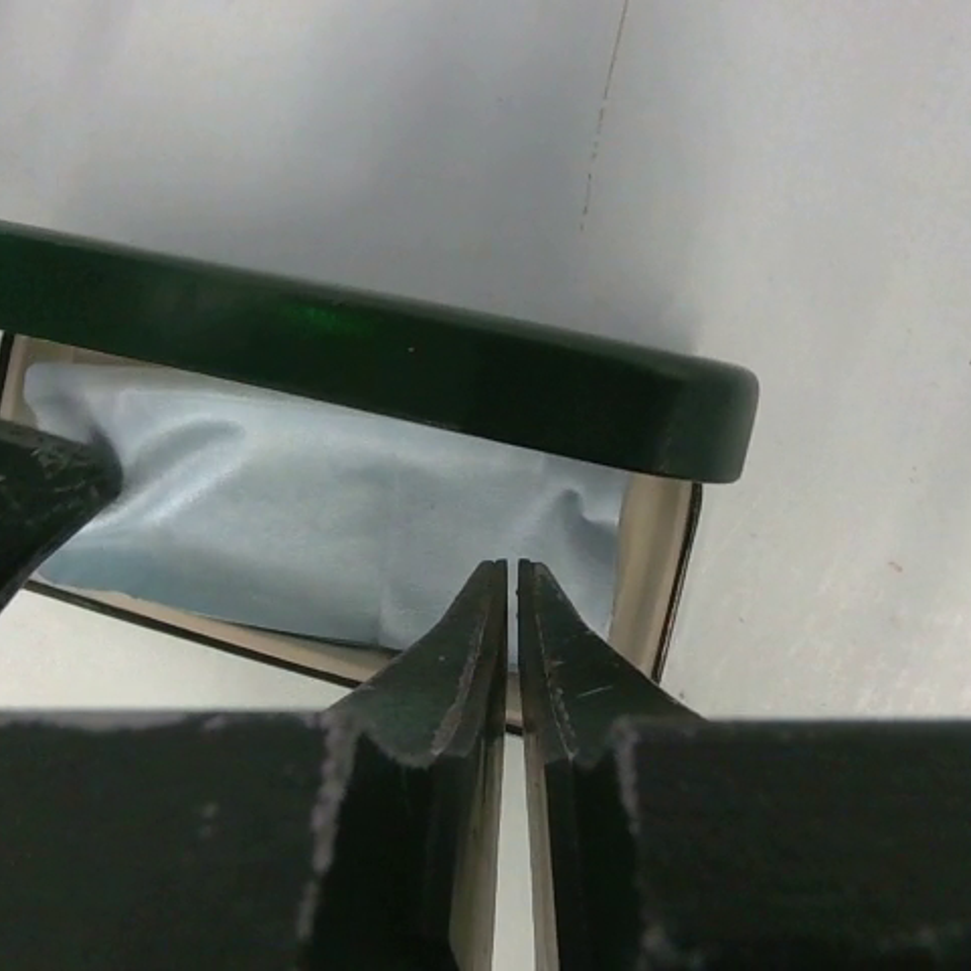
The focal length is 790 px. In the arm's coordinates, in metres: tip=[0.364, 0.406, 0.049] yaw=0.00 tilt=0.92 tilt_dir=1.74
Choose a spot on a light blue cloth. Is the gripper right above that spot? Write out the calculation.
Light blue cloth: at (306, 516)
Going straight down, the gripper lands at: (539, 568)
Error right in the picture ≈ -0.053 m
Error up in the picture ≈ 0.011 m
Picture right, in the arm's axes = (cos(yaw), sin(yaw)) = (cos(0.00), sin(0.00)) = (1.000, 0.000)
Picture up, in the arm's axes = (-sin(yaw), cos(yaw)) = (0.000, 1.000)
Move = error right × picture right + error up × picture up = -0.053 × (1.000, 0.000) + 0.011 × (0.000, 1.000) = (-0.053, 0.011) m
Goal = tip + move = (0.364, 0.406) + (-0.053, 0.011) = (0.311, 0.417) m
Length of the move = √((-0.053)² + 0.011²) = 0.054 m
Lined up (within 0.02 m)? 0.054 ≥ 0.02, so no
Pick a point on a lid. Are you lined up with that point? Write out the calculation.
Lid: at (367, 344)
Going straight down, the gripper lands at: (539, 568)
Error right in the picture ≈ -0.005 m
Error up in the picture ≈ 0.034 m
Picture right, in the arm's axes = (cos(yaw), sin(yaw)) = (cos(0.00), sin(0.00)) = (1.000, 0.000)
Picture up, in the arm's axes = (-sin(yaw), cos(yaw)) = (0.000, 1.000)
Move = error right × picture right + error up × picture up = -0.005 × (1.000, 0.000) + 0.034 × (0.000, 1.000) = (-0.005, 0.034) m
Goal = tip + move = (0.364, 0.406) + (-0.005, 0.034) = (0.359, 0.440) m
Length of the move = √((-0.005)² + 0.034²) = 0.034 m
Lined up (within 0.02 m)? 0.034 ≥ 0.02, so no
